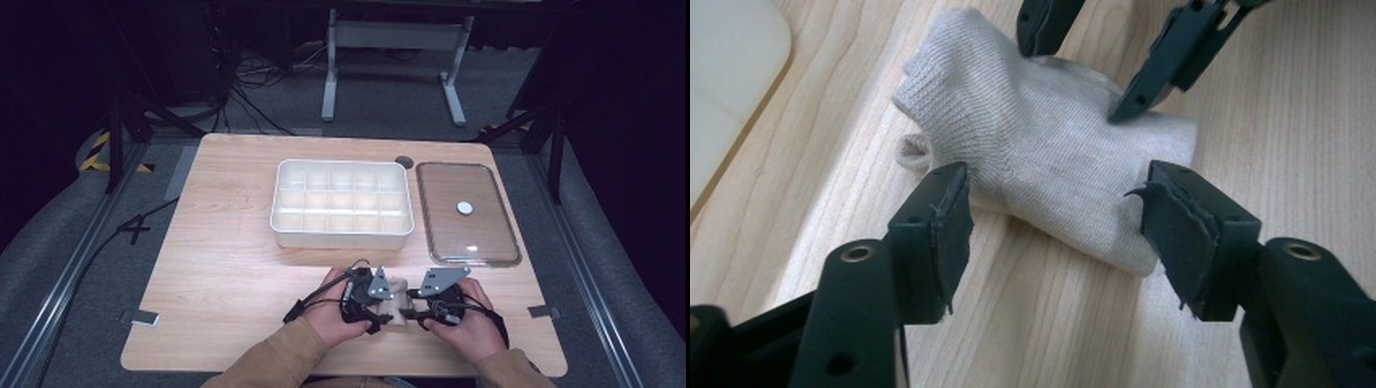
Question: From this vantage point, how far off is the small folded beige knit sock @ (1047, 153)? (in meters) Reply in plain English.
Answer: It's 0.090 metres away.

Question: please estimate depth for the spot at (800, 270)
(in meters) Reply in plain English.
Answer: The spot at (800, 270) sits about 0.122 metres away.

Question: How far off is the spot at (774, 322) from whoever took this picture? (in meters) Reply in plain English.
Answer: That's 0.055 metres.

Question: Which one is more distant from the lens: the spot at (1104, 179) or the spot at (1138, 16)? Reply in plain English.
Answer: The farther one is the spot at (1138, 16).

Question: what depth is the spot at (1188, 104) at
(in meters) Reply in plain English.
Answer: The camera is 0.137 metres from the spot at (1188, 104).

Question: which of the spot at (1122, 227) and the spot at (830, 114) does the camera see from farther away
Reply in plain English.
Answer: It would be the spot at (830, 114).

Question: Determine the distance from the spot at (1138, 16) to the small folded beige knit sock @ (1047, 153). (in meters) Reply in plain English.
Answer: It's about 0.101 metres.

